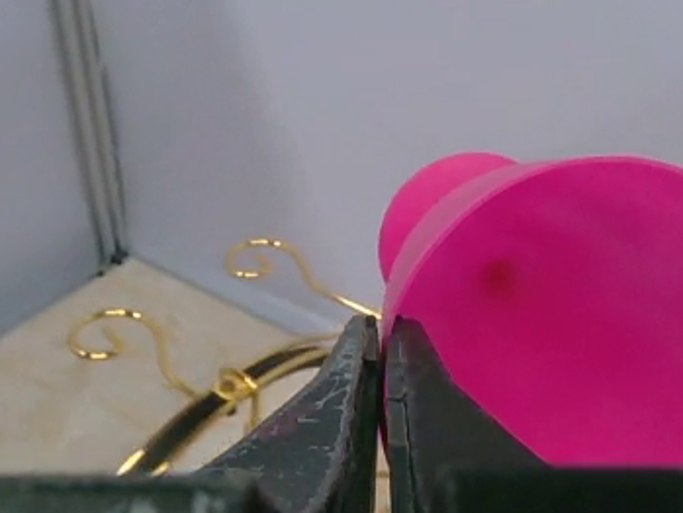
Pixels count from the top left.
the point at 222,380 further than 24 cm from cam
Yes
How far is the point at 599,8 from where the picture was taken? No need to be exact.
53 cm
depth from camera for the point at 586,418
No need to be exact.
17 cm
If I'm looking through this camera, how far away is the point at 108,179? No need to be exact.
96 cm
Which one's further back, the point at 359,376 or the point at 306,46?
The point at 306,46
